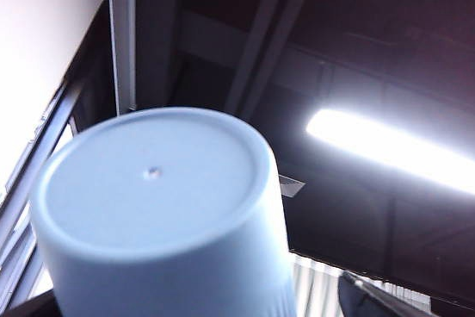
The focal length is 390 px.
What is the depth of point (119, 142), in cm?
9.7
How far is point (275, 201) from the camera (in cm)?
8.6
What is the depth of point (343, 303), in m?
0.12
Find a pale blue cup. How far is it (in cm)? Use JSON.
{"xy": [157, 184], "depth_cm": 8.6}
